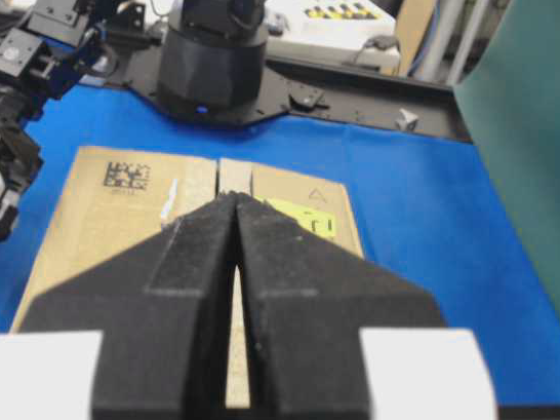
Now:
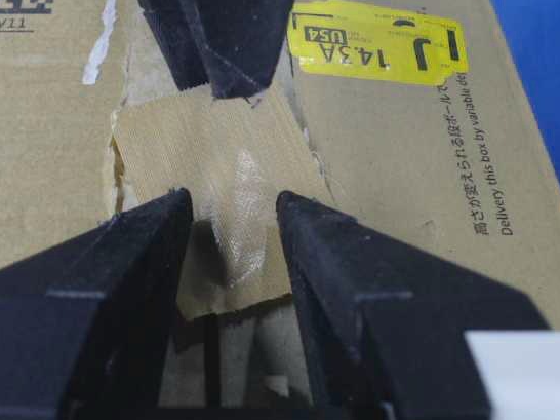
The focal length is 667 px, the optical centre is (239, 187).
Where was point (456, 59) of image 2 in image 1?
[330, 230]
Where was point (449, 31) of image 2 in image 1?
[329, 219]
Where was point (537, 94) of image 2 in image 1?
hidden
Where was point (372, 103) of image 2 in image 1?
hidden
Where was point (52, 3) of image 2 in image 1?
[146, 185]
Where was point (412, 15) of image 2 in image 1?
[312, 210]
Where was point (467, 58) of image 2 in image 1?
[335, 231]
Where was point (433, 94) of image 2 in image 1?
hidden
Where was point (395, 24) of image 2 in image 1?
[303, 212]
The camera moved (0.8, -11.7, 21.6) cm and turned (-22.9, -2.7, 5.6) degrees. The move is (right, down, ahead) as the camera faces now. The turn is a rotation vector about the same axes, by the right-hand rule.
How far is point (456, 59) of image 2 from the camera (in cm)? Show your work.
Same point in image 1: (330, 230)
Lens distortion: small
With the camera's turn undone = (330, 230) rotated by (22.9, 2.7, -5.6) degrees = (359, -58)
Parallax in y = -58 − 59 = -117 px
Pixels from centre = -58 − 187 = -245 px
Depth = (focal length × move down − pixels from centre × move ahead) ÷ parallax = (667 × (-11.7) − (-245) × 21.6) ÷ (-117) = (-7803.9 − (-5292)) ÷ (-117) = -2511.9 ÷ (-117) = 21.5 cm
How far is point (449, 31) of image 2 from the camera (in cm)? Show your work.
Same point in image 1: (329, 219)
Lens distortion: small
With the camera's turn undone = (329, 219) rotated by (22.9, 2.7, -5.6) degrees = (358, -70)
Parallax in y = -70 − 31 = -101 px
Pixels from centre = -70 − 187 = -257 px
Depth = (focal length × move down − pixels from centre × move ahead) ÷ parallax = (667 × (-11.7) − (-257) × 21.6) ÷ (-101) = (-7803.9 − (-5551.2)) ÷ (-101) = -2252.7 ÷ (-101) = 22.3 cm
